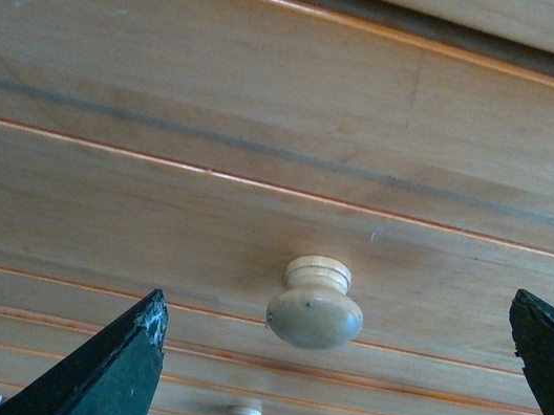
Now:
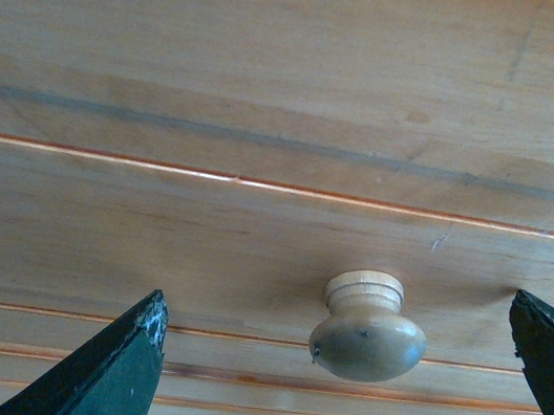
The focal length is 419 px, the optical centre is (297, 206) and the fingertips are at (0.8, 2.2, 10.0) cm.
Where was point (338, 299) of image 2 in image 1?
[293, 278]
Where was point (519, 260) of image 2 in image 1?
[445, 254]
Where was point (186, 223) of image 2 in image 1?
[169, 206]
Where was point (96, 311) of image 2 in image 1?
[93, 281]
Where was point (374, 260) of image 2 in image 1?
[324, 247]
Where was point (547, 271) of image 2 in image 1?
[470, 266]
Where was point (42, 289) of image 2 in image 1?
[48, 258]
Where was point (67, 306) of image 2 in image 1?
[69, 275]
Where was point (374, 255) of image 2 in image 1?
[323, 242]
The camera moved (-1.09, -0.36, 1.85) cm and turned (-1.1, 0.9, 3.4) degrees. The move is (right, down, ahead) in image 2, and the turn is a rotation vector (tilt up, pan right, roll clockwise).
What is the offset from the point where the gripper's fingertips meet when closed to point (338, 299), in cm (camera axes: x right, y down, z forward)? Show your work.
Same point in image 1: (293, 278)
Lens distortion: small
Corrected for the turn = (293, 278) rotated by (1.1, -0.9, -3.4) degrees = (290, 270)
Parallax in x = 290 - 338 = -48 px
Pixels from centre = 290 - 297 = -7 px
Depth = (focal length · move right - pixels from centre · move ahead) / parallax = (419 · (-1.09) - (-7) · 1.85) / (-48) = (-456.71 - (-12.95)) / (-48) = -443.76 / (-48) = 9.2 cm
Right of the camera = (x - centre x) · depth / focal length = (338 - 297) · 9.2 / 419 = 0.9 cm
Down from the camera = (y - centre y) · depth / focal length = (299 - 206) · 9.2 / 419 = 2.0 cm
Offset = (right, down, depth) - fingertips = (0.9, 2.0, 9.2) - (0.8, 2.2, 10.0) = (0.1, -0.2, -0.8) cm
Between the fingers? yes
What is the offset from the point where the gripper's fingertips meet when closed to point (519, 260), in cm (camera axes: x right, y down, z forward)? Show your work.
Same point in image 1: (445, 254)
Lens distortion: small
Corrected for the turn = (445, 254) rotated by (1.1, -0.9, -3.4) degrees = (440, 237)
Parallax in x = 440 - 519 = -79 px
Pixels from centre = 440 - 297 = 143 px
Depth = (focal length · move right - pixels from centre · move ahead) / parallax = (419 · (-1.09) - 143 · 1.85) / (-79) = (-456.71 - 264.55) / (-79) = -721.26 / (-79) = 9.1 cm
Right of the camera = (x - centre x) · depth / focal length = (519 - 297) · 9.1 / 419 = 4.8 cm
Down from the camera = (y - centre y) · depth / focal length = (260 - 206) · 9.1 / 419 = 1.2 cm
Offset = (right, down, depth) - fingertips = (4.8, 1.2, 9.1) - (0.8, 2.2, 10.0) = (4.0, -1.0, -0.9) cm
Between the fingers? maybe
